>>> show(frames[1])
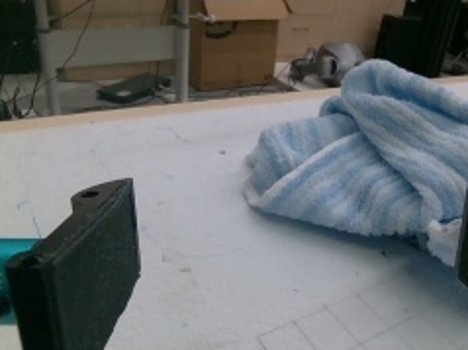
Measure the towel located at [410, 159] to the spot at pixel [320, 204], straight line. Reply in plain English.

The 3D distance between the towel located at [410, 159] and the spot at pixel [320, 204] comes to 5.7 centimeters.

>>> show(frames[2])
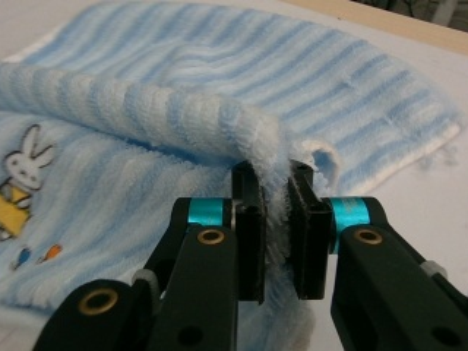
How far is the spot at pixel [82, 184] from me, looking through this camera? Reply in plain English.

The distance between the lens and the spot at pixel [82, 184] is 14.2 centimeters.

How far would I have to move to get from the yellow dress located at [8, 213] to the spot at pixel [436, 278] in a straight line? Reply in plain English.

The estimated distance from the spot at pixel [436, 278] to the yellow dress located at [8, 213] is 17.0 centimeters.

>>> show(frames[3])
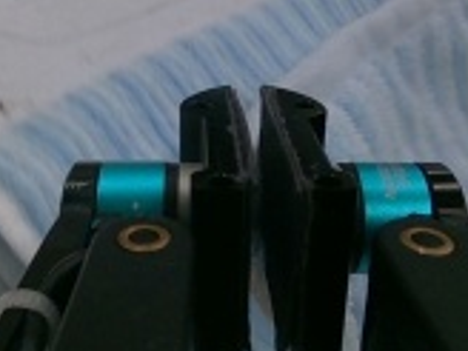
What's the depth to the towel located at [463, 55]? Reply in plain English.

Seen from the camera, the towel located at [463, 55] lies at a depth of 23.6 centimeters.

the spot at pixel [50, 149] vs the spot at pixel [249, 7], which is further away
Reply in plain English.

Of the spot at pixel [50, 149] and the spot at pixel [249, 7], the one farther from the camera is the spot at pixel [249, 7].

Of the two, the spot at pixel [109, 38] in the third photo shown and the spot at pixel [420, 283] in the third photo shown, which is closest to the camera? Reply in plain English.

Looking at the spot at pixel [109, 38] in the third photo shown and the spot at pixel [420, 283] in the third photo shown, what sits nearer the lens is the spot at pixel [420, 283] in the third photo shown.

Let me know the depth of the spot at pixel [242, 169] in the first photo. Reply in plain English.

The camera is separated from the spot at pixel [242, 169] in the first photo by 32.3 centimeters.

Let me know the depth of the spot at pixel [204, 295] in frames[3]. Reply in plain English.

The depth of the spot at pixel [204, 295] in frames[3] is 8.5 centimeters.

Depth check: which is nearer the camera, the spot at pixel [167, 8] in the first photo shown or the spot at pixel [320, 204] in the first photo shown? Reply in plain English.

Of the two, the spot at pixel [167, 8] in the first photo shown and the spot at pixel [320, 204] in the first photo shown, the one nearest the camera is the spot at pixel [320, 204] in the first photo shown.

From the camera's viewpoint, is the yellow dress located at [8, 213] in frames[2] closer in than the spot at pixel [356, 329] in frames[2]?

no

